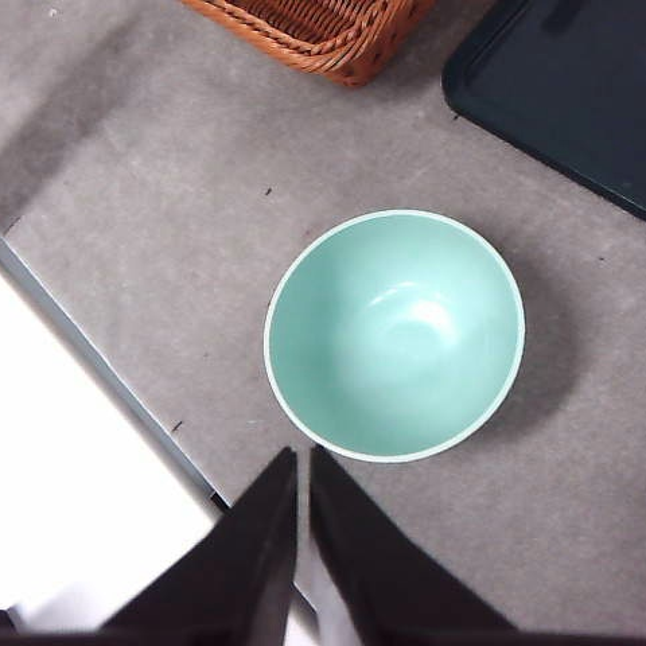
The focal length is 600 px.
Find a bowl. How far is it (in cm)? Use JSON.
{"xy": [395, 334], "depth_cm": 33.1}
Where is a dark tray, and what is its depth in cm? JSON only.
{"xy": [611, 109], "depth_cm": 32.4}
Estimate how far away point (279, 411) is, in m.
0.344
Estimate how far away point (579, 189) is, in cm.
32.1
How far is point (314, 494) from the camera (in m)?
0.101
